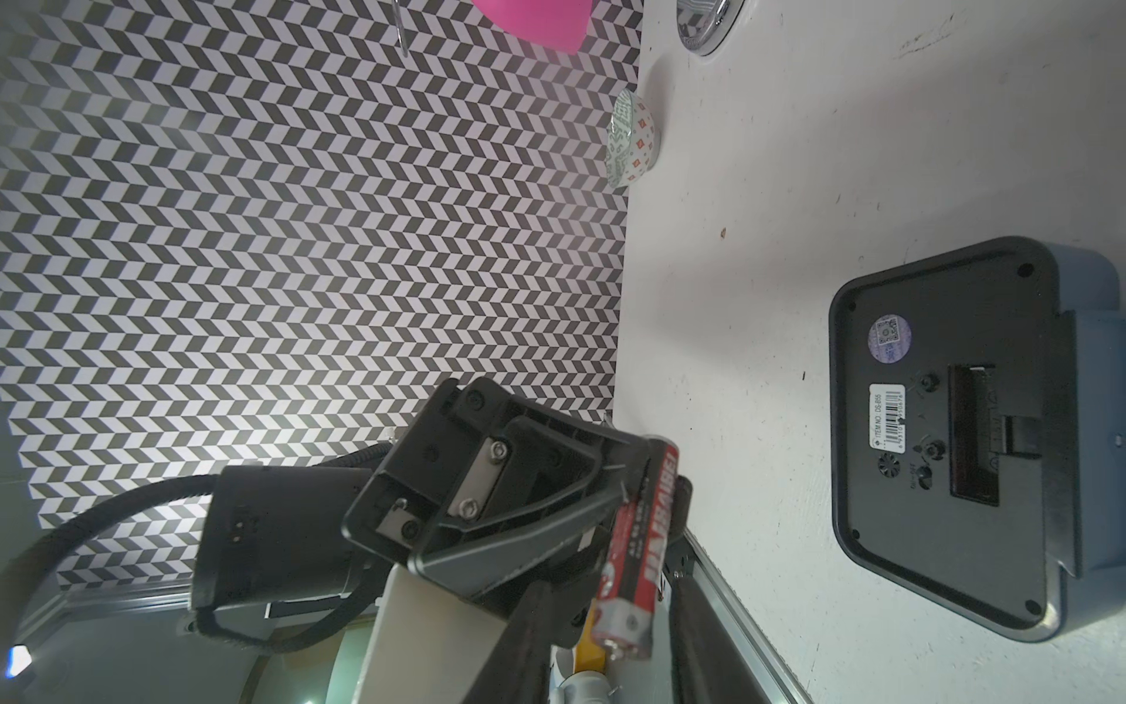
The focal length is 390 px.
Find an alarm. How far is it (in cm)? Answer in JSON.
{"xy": [951, 535], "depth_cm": 17.6}
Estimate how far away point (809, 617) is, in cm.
28.4
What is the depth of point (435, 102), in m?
0.569
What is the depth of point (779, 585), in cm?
31.2
